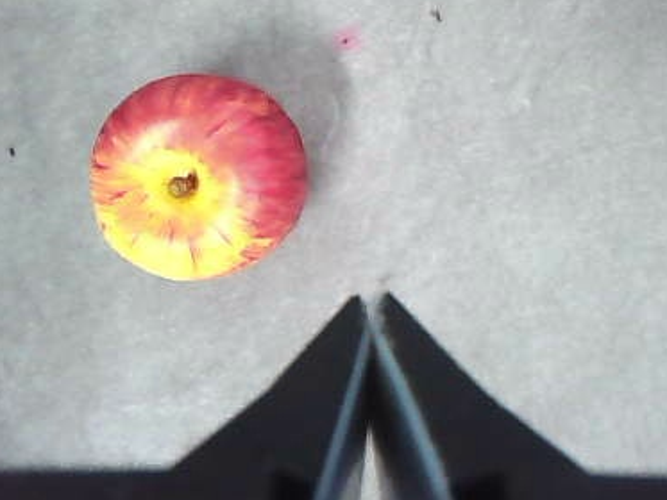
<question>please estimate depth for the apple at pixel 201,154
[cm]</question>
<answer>The z-distance from the camera to the apple at pixel 201,154 is 26.9 centimeters.</answer>
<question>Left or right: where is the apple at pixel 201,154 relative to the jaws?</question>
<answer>The lateral correction needed for the apple at pixel 201,154 is to the left.</answer>
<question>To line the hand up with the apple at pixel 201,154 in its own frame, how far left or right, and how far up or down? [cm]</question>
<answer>The in-plane displacement from the gripper axis to the apple at pixel 201,154 amounts to 5.8 centimeters left and 2.3 centimeters down.</answer>
